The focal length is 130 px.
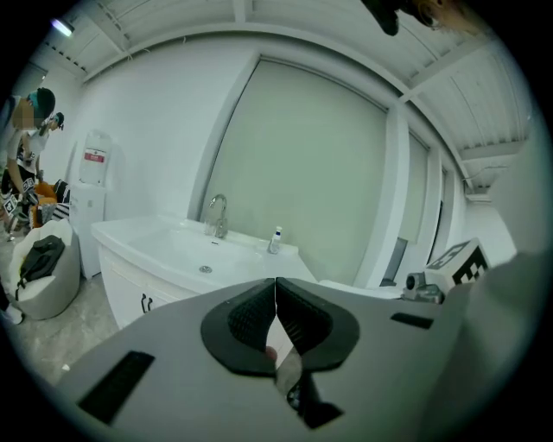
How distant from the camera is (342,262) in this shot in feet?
3.777

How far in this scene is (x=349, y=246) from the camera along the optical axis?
3.747 feet

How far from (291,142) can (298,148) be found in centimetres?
7.6

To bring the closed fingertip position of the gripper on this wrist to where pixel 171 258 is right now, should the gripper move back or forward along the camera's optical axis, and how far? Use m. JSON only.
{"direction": "forward", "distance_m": 0.443}

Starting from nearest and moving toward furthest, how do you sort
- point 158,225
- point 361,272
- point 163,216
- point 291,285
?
point 291,285
point 158,225
point 163,216
point 361,272

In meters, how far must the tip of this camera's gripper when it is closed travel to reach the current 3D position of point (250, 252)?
0.658

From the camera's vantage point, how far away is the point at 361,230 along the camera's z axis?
114.5 cm

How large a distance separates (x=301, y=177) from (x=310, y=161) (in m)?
0.165

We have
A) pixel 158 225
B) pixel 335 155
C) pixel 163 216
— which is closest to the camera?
pixel 158 225

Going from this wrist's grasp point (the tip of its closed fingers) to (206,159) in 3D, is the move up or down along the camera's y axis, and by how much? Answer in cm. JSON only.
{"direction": "up", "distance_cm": 48.4}

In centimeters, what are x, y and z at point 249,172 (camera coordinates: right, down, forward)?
(-20.3, -36.6, 95.6)

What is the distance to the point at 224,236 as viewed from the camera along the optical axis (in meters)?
0.777

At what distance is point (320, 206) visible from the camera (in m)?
1.057

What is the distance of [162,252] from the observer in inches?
20.88

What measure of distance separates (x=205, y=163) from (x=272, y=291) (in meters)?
0.985

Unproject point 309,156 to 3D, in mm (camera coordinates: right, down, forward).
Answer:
(283, -525, 1003)

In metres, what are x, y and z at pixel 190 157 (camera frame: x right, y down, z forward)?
(-0.578, -0.423, 0.743)

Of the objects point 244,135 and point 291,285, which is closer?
point 291,285

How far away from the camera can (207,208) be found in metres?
0.943

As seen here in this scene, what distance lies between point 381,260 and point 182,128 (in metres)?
2.030

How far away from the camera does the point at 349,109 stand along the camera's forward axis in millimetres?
1002

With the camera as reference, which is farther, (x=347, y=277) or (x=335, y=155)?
(x=347, y=277)

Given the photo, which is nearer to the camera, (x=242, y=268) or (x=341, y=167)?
(x=242, y=268)

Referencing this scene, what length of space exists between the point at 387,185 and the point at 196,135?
5.703 feet

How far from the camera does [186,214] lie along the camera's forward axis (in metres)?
0.781

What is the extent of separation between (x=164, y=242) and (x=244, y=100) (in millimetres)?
1249

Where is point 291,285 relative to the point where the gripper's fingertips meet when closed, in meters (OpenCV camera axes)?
(0.003, -0.007, -0.025)
